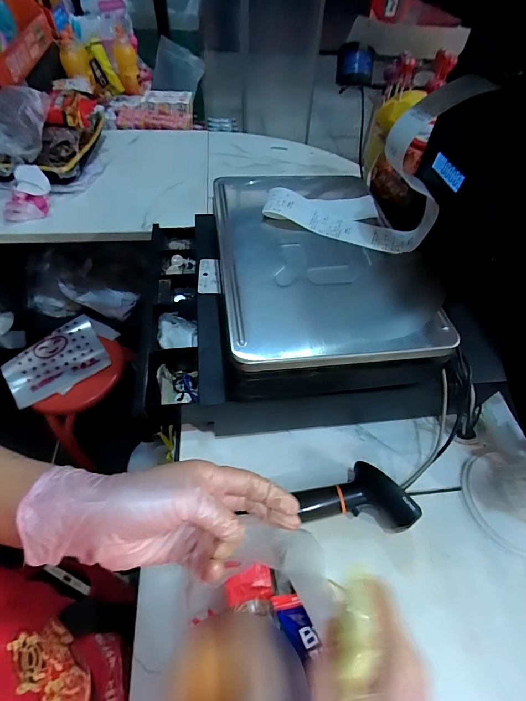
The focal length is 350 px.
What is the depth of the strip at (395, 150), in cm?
45.6
